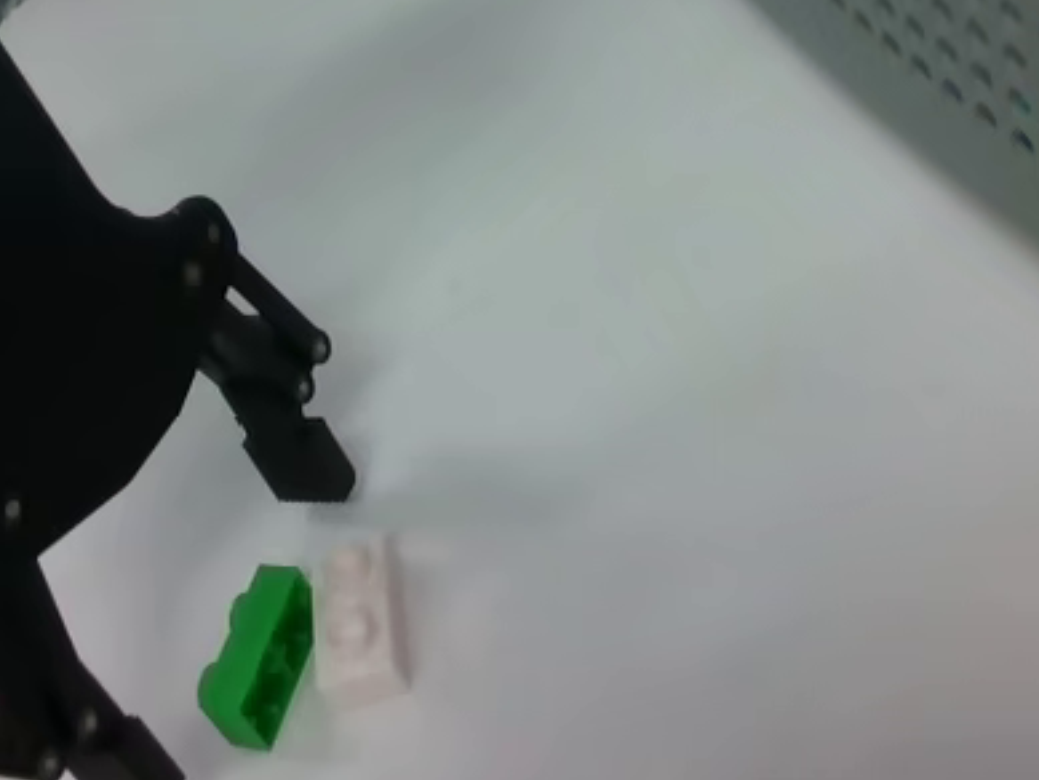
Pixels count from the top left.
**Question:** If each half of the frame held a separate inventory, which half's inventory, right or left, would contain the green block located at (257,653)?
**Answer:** left

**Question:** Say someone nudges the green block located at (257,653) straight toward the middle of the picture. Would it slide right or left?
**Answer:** right

